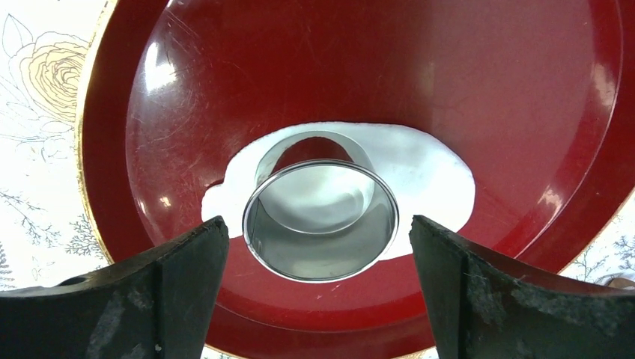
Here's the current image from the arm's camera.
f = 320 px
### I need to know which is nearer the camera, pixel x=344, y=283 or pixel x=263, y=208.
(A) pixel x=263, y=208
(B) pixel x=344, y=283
(A) pixel x=263, y=208

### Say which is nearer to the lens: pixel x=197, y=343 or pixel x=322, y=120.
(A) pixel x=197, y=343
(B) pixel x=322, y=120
(A) pixel x=197, y=343

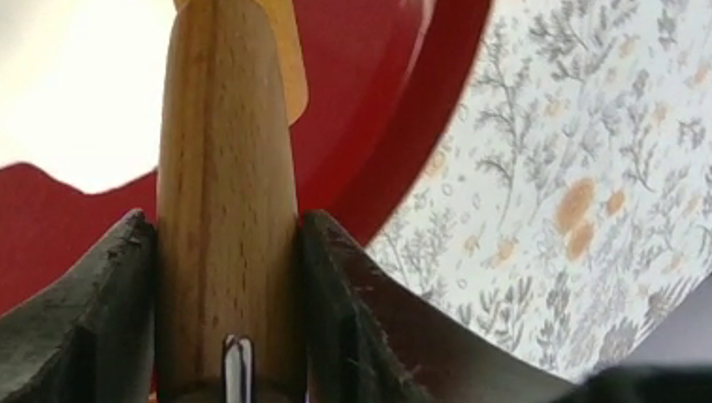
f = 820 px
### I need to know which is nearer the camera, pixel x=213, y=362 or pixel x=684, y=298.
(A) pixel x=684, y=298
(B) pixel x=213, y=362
(B) pixel x=213, y=362

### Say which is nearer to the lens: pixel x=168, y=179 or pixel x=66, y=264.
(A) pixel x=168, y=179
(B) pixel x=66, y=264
(A) pixel x=168, y=179

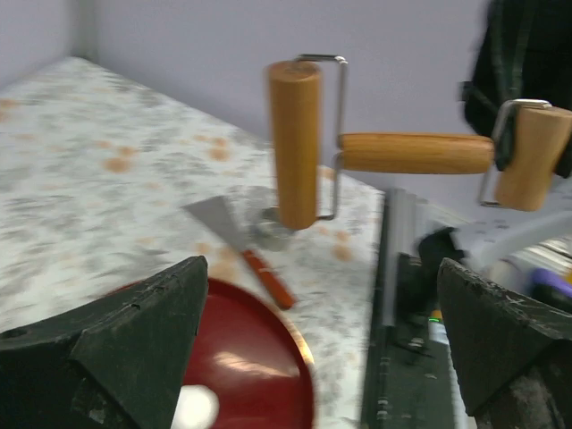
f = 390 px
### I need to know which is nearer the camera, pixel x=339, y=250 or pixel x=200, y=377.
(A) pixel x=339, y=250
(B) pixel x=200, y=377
(B) pixel x=200, y=377

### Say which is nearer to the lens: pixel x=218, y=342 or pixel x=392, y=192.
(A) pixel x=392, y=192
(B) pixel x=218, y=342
(B) pixel x=218, y=342

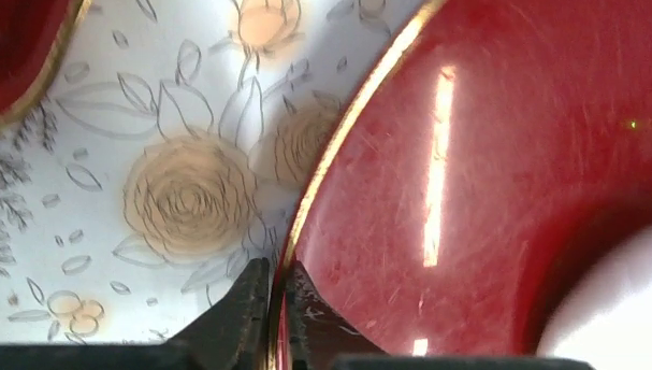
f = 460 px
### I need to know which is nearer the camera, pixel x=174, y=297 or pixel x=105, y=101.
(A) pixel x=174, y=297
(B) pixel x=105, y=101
(B) pixel x=105, y=101

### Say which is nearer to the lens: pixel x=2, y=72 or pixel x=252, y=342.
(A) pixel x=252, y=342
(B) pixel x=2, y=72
(A) pixel x=252, y=342

